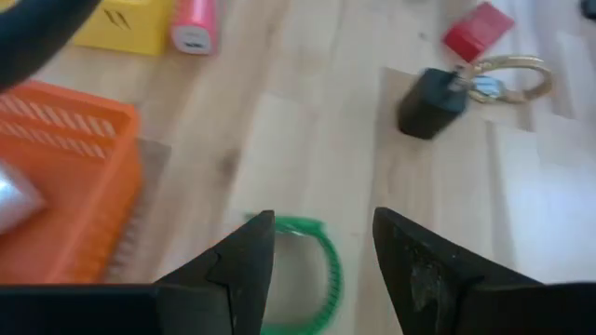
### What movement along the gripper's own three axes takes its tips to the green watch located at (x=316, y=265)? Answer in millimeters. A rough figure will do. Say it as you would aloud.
One millimetre left / fifty-eight millimetres down / fifty-two millimetres forward.

